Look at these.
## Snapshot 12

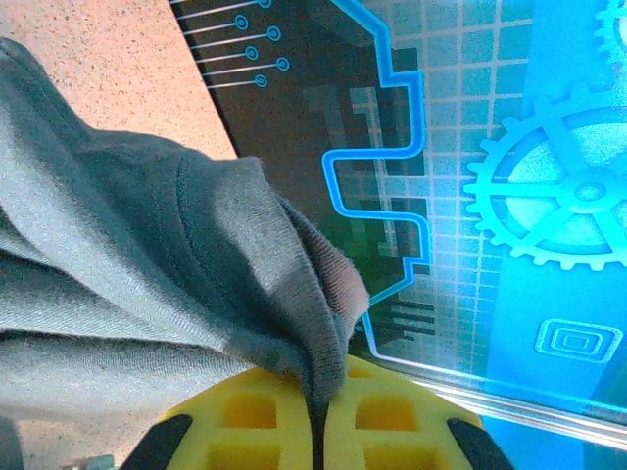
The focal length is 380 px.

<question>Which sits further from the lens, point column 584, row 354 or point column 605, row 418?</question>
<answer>Point column 605, row 418.</answer>
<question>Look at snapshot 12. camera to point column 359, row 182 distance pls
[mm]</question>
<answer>576mm.</answer>
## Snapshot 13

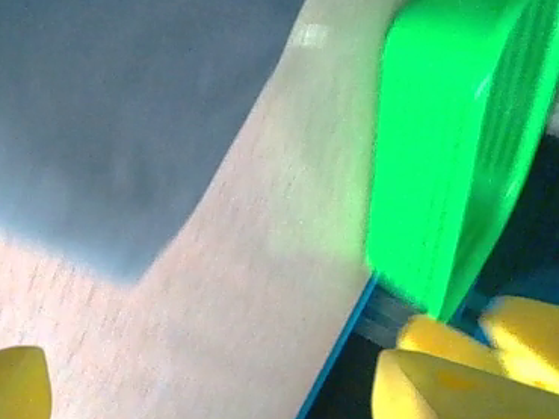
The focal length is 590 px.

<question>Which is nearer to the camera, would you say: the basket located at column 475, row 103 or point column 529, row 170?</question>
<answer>The basket located at column 475, row 103.</answer>
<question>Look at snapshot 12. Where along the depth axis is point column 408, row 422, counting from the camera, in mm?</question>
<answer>67mm.</answer>
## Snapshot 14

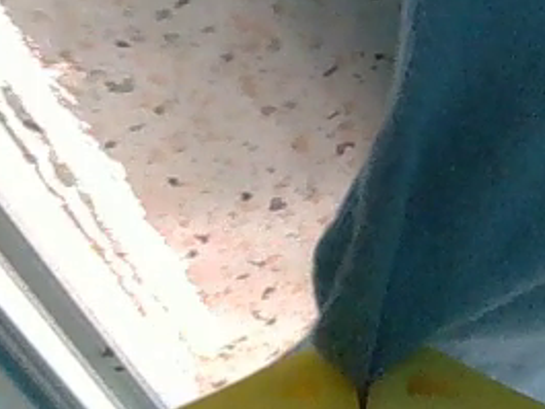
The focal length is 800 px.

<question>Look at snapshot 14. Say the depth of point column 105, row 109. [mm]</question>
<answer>146mm.</answer>
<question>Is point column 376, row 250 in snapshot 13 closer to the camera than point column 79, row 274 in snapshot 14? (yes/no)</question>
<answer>No.</answer>
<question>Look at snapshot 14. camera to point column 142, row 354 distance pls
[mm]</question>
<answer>177mm.</answer>
